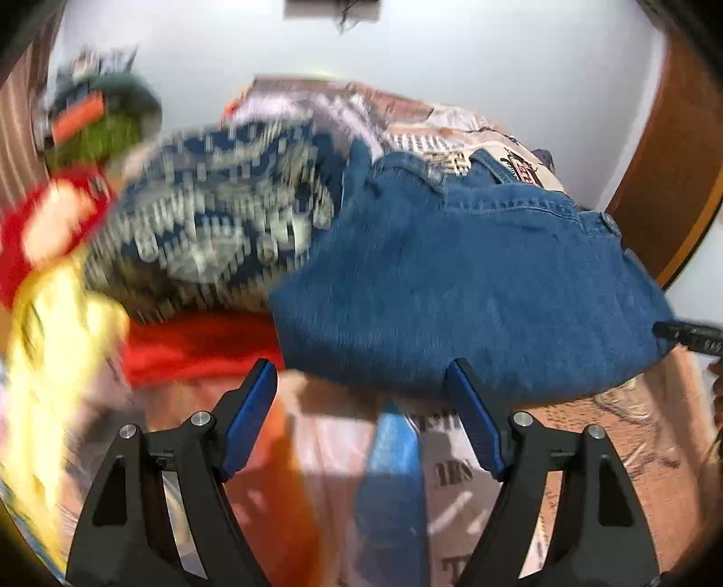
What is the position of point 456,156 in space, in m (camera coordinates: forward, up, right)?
(0.418, 0.234, 0.162)

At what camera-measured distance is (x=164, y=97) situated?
2.777 feet

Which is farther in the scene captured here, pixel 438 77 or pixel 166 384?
pixel 438 77

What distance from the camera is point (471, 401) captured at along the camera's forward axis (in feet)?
0.269

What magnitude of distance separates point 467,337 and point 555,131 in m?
1.737

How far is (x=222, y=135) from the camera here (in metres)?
0.200

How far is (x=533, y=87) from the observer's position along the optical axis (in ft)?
3.055

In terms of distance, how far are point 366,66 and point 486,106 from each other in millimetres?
622

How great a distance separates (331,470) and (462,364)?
0.340 feet

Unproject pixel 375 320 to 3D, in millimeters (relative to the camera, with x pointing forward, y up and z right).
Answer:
(122, -12, 6)

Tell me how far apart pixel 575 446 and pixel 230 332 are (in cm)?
18.7

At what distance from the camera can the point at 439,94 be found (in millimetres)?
1033

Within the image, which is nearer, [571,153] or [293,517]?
[293,517]

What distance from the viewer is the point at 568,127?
1071 mm

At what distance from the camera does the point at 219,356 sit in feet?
0.561

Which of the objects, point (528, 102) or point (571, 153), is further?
point (571, 153)

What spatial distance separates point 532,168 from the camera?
1.390 ft

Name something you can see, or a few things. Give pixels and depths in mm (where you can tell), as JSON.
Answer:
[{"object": "folded jeans", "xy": [451, 271], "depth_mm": 149}, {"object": "patterned blue-and-white garment", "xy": [217, 217]}, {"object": "printed bedspread", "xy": [640, 442]}]
